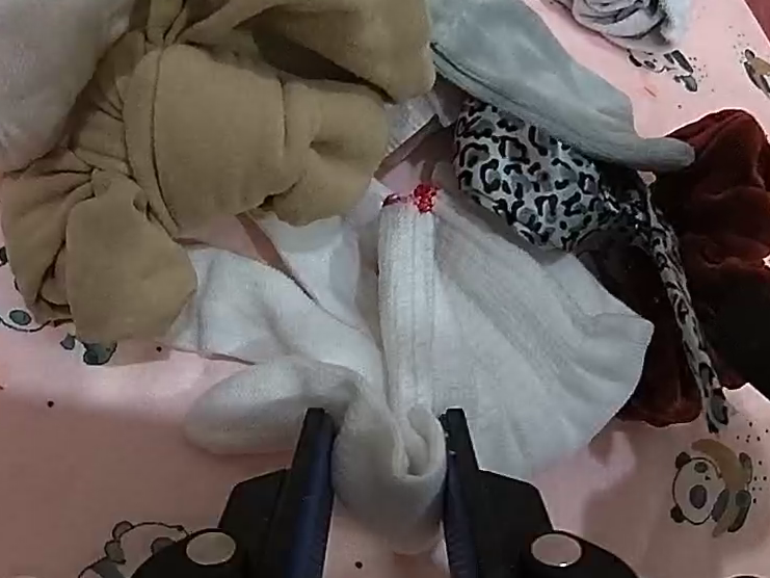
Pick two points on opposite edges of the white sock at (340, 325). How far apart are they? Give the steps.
Real span ≈ 9.4 cm
Edge pixels: (193, 249), (580, 450)
Span in the image = √((580 - 193)² + (450 - 249)²) = 436 px
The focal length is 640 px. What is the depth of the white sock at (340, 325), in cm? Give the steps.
Depth = focal length · real span / span in the image = 640 · 9.4 / 436 = 13.8 cm
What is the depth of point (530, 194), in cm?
13.7
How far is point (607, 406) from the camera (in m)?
0.135
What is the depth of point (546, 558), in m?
0.073
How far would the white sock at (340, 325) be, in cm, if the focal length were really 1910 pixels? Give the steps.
Depth = focal length · real span / span in the image = 1910 · 9.4 / 436 = 41.2 cm
